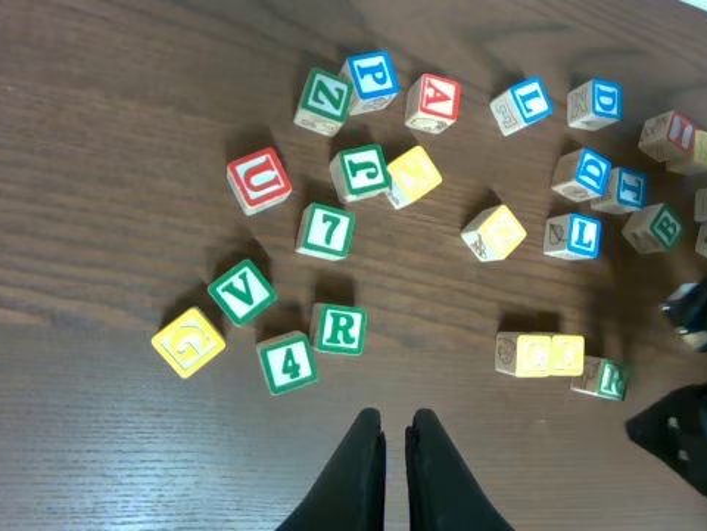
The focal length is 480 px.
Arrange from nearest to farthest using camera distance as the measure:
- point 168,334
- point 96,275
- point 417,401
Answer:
1. point 168,334
2. point 96,275
3. point 417,401

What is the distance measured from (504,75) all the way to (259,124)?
203 millimetres

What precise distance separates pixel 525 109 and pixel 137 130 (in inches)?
10.61

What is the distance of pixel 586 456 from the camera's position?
385mm

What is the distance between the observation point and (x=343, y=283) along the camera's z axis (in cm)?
33.9

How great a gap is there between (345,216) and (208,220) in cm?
8.9

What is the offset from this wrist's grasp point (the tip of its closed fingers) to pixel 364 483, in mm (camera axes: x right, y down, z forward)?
(-5, 2, -17)

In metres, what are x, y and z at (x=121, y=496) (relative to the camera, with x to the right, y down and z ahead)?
(-0.139, 0.139, 0.297)

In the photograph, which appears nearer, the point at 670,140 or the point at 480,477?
the point at 480,477

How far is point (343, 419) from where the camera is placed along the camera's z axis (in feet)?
1.096

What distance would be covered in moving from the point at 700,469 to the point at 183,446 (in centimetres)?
31.8

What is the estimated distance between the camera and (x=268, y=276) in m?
0.326

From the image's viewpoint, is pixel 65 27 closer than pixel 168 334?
No

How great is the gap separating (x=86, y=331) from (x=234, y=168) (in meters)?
0.131

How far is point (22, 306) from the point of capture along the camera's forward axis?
0.290m

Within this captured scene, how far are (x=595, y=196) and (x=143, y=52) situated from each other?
34.4 centimetres

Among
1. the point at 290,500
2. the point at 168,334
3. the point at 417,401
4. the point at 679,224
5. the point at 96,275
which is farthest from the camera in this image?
the point at 679,224

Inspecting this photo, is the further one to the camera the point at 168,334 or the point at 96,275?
the point at 96,275

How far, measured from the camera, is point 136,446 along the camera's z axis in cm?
30.0

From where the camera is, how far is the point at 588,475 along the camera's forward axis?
0.384 meters

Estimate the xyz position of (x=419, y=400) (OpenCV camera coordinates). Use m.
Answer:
(0.049, 0.099, 0.349)

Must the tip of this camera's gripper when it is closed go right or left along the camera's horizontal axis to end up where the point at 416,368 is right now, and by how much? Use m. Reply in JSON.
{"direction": "right", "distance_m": 0.040}

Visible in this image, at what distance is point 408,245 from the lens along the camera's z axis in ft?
1.160

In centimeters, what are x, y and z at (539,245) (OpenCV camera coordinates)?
(15.4, -1.6, 38.4)

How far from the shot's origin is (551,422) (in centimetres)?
37.8

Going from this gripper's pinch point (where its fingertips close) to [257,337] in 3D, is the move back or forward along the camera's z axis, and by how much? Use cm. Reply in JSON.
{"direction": "forward", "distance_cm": 22.7}

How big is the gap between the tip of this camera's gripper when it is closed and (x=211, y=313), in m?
0.241
